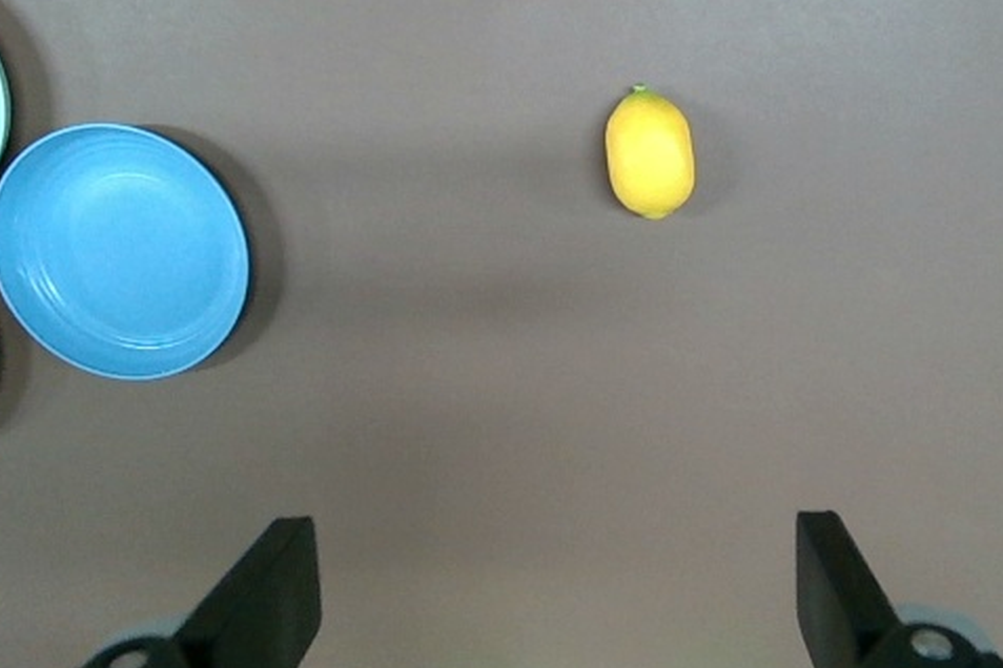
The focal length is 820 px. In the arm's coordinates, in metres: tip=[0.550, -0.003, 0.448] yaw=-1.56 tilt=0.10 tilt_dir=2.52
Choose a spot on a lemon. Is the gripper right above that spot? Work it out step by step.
Lemon: at (650, 150)
Going straight down, the gripper lands at: (626, 199)
Error right in the picture ≈ 0.016 m
Error up in the picture ≈ 0.035 m
Picture right, in the arm's axes = (cos(yaw), sin(yaw)) = (cos(-1.56), sin(-1.56)) = (0.011, -1.000)
Picture up, in the arm's axes = (-sin(yaw), cos(yaw)) = (1.000, 0.011)
Move = error right * picture right + error up * picture up = 0.016 * (0.011, -1.000) + 0.035 * (1.000, 0.011) = (0.035, -0.016) m
Goal = tip + move = (0.550, -0.003) + (0.035, -0.016) = (0.585, -0.019) m
Length of the move = sqrt(0.035^2 + (-0.016)^2) = 0.038 m
Lined up (within 0.02 m)? 0.038 >= 0.02, so no
